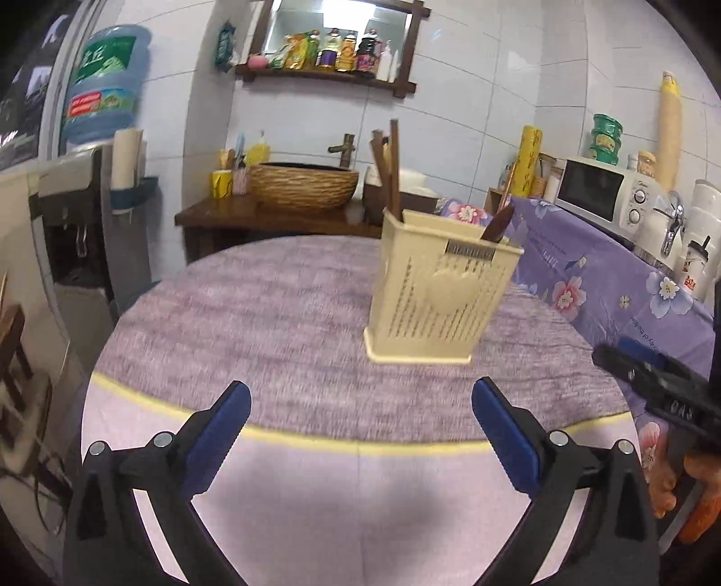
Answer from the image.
the woven basin distance from lens:
735 mm
range to pixel column 345, row 295:
415 mm
the cream plastic utensil holder depth value:
259 mm
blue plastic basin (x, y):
no blue plastic basin in this image
